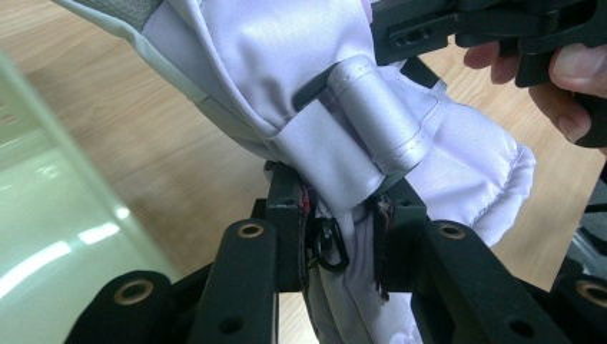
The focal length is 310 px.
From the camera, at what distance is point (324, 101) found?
3.42 inches

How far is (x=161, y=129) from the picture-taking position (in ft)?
0.890

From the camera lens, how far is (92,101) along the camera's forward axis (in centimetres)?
26.5

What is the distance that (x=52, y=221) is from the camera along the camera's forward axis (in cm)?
22.0

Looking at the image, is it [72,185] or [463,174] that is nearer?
[463,174]

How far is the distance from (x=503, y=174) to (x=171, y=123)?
0.257m

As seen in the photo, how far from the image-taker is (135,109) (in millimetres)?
272

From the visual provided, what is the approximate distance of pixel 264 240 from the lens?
0.068 m

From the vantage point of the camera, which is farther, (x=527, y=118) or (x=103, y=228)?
(x=527, y=118)

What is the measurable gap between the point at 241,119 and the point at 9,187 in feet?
0.771

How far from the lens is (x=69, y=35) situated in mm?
285

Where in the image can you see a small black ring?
[328, 242]

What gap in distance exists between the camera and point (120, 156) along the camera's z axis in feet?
0.829

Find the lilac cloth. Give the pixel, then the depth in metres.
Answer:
(344, 215), 0.086 metres

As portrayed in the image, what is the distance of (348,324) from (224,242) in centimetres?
4.5

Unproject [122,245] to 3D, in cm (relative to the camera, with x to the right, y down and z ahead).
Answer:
(-13.2, 5.4, 22.6)

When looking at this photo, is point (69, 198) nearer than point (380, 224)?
No

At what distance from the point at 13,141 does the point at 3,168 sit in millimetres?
22

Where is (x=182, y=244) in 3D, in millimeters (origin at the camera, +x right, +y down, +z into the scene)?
(-93, 55, 238)
